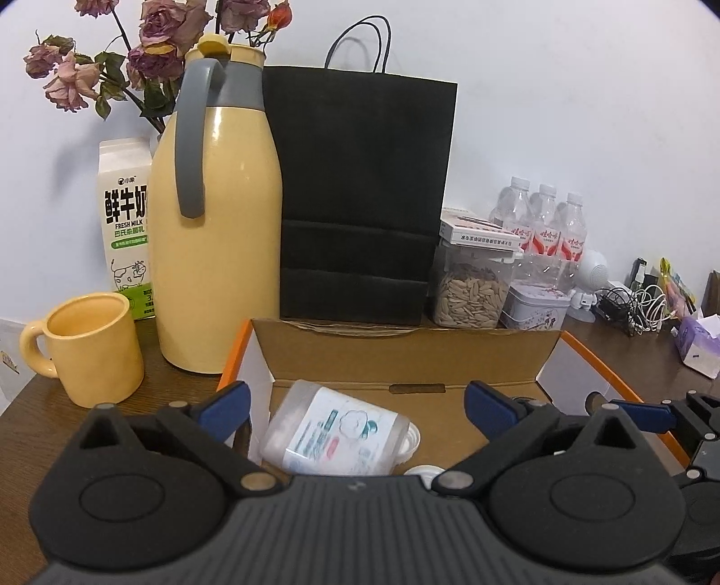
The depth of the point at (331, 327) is 28.7 centimetres.
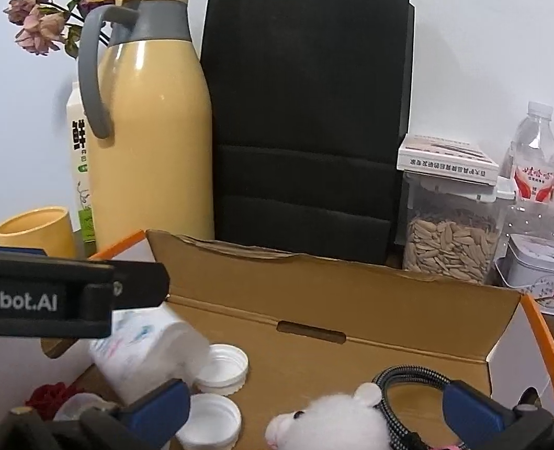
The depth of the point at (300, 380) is 25.9 centimetres.
